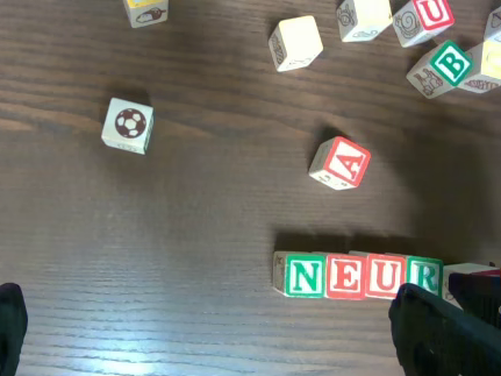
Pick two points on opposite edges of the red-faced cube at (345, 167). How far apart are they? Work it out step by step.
Actual span: about 3.8 cm
Edges: (316, 152), (363, 176)
Span in the image = sqrt((363 - 316)^2 + (176 - 152)^2) = 53 px
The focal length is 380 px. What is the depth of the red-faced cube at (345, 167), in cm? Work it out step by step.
Distance from the camera = focal length * actual span / span in the image = 380 * 3.8 / 53 = 27.2 cm
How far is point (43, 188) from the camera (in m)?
0.281
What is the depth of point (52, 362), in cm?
26.7
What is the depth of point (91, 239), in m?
0.280
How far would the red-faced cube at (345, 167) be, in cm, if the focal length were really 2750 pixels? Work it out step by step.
Distance from the camera = focal length * actual span / span in the image = 2750 * 3.8 / 53 = 197.2 cm
